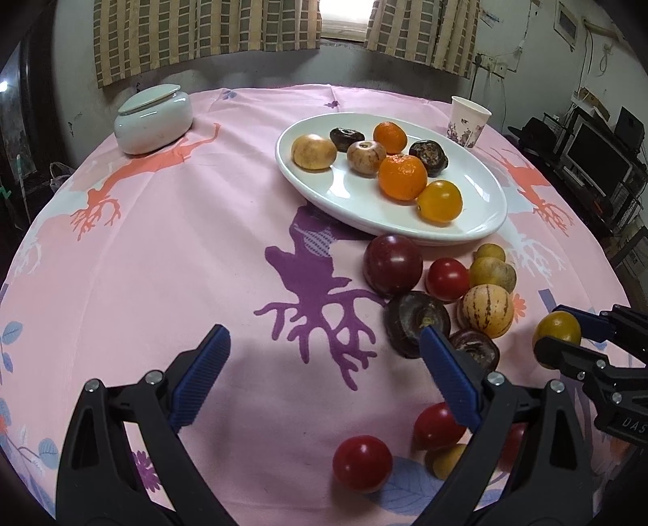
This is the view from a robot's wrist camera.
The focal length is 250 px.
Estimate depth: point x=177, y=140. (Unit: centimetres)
roughly 31 centimetres
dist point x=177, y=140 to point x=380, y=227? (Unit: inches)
roughly 13 inches
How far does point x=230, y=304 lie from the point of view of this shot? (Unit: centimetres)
roughly 15 centimetres
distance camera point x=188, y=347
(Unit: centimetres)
roughly 13 centimetres
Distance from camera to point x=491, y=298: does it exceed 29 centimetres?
nope
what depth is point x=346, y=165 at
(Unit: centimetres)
roughly 26 centimetres
